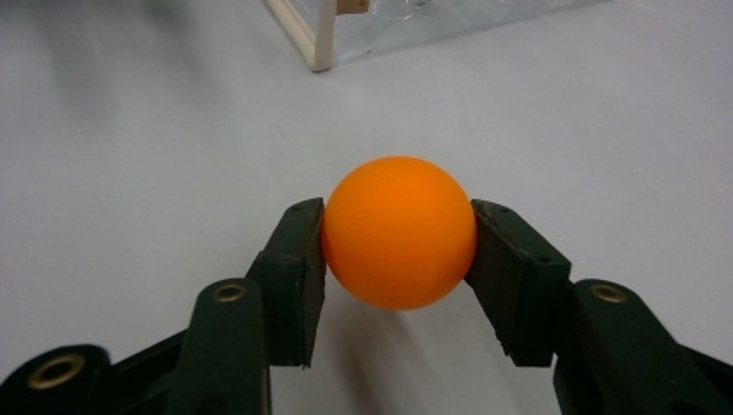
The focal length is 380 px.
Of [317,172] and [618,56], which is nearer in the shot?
[317,172]

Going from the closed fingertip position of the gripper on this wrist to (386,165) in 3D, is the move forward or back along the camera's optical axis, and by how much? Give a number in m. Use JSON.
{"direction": "back", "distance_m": 0.033}

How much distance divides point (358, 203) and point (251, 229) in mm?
82

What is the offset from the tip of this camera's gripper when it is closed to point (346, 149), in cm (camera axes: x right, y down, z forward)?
(-1.7, -3.2, 5.6)

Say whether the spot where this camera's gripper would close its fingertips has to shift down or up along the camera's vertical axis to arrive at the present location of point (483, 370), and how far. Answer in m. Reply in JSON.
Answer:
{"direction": "down", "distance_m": 0.048}

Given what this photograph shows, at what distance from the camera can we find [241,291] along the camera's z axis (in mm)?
61

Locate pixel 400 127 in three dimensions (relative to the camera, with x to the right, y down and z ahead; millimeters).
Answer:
(16, -38, 179)

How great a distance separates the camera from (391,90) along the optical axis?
0.191 meters

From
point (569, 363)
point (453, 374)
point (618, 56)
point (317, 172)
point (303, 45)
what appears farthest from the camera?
point (618, 56)

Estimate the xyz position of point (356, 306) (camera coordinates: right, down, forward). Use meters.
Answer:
(-0.003, 0.035, 0.132)

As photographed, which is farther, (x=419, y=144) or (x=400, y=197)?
(x=419, y=144)

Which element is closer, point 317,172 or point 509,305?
point 509,305

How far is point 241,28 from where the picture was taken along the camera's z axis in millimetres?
205

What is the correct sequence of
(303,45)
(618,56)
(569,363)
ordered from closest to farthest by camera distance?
(569,363) < (303,45) < (618,56)

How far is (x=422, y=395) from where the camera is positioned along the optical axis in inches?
4.71

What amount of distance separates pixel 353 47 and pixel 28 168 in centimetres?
15.7

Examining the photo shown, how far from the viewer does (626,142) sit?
0.188 metres

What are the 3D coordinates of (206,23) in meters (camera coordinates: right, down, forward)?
(-0.087, -0.101, 0.205)

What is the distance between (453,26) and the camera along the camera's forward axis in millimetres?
225

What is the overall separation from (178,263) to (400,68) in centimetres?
14.4

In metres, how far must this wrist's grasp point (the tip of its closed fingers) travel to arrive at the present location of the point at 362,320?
0.039

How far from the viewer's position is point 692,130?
19.8 centimetres

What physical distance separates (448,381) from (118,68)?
7.91 inches

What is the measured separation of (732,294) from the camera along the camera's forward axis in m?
0.149

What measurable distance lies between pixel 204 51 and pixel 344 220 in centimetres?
16.5

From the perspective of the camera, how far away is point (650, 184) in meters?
0.175

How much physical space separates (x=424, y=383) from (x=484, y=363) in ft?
0.072
